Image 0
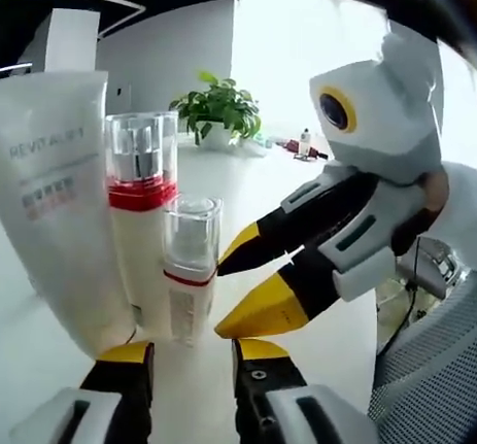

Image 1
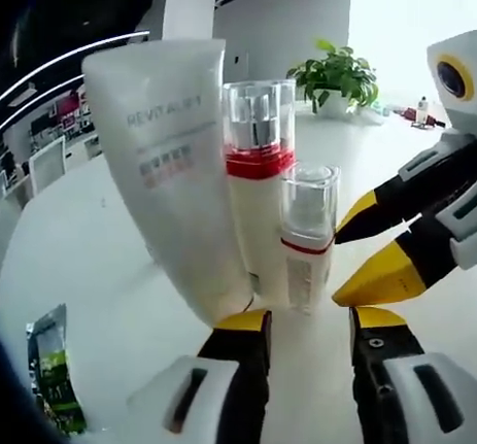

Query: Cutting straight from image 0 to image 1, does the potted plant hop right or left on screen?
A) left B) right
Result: B) right
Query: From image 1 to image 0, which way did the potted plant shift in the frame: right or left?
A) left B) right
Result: A) left
